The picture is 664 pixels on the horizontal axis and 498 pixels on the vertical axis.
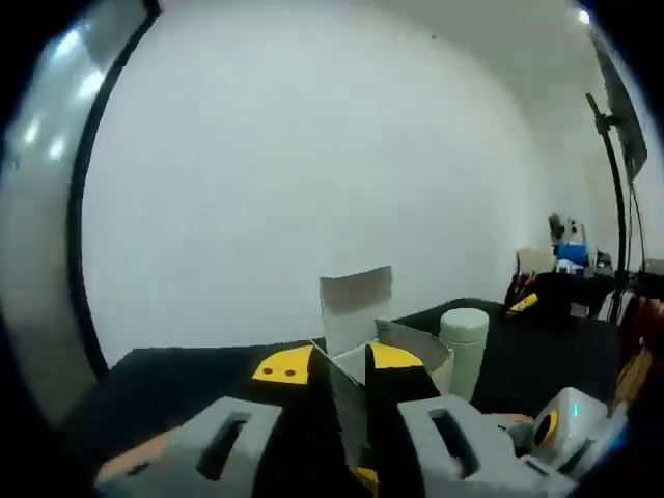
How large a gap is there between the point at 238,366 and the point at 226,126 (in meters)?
0.631

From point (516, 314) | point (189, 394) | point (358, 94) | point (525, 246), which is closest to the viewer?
point (189, 394)

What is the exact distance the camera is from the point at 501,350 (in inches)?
13.64

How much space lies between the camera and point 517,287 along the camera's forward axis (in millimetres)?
515

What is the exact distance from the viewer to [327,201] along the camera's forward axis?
607 mm

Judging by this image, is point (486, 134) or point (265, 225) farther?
point (486, 134)

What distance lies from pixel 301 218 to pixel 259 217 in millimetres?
111

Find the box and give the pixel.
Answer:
(357, 357)

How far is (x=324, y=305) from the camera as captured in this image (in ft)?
0.492

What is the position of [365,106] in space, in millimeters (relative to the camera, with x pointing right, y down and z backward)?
(104, -499, -656)

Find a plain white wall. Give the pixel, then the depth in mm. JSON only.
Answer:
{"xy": [311, 156], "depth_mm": 592}

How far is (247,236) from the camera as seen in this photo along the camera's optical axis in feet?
1.755

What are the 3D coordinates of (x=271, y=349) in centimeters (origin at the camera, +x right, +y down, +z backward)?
(-17.0, 26.2, -51.9)

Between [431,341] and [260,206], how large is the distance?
0.515 m

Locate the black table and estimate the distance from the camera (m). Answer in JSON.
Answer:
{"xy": [166, 379], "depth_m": 0.308}

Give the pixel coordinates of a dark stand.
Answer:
(620, 208)

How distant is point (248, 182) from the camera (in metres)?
0.534

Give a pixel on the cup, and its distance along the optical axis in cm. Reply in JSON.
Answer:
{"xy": [461, 349], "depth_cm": 19.3}

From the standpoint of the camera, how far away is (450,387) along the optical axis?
7.78 inches

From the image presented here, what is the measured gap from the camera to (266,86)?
53.8 cm

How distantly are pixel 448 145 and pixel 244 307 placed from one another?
3.179 feet

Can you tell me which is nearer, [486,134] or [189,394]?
[189,394]
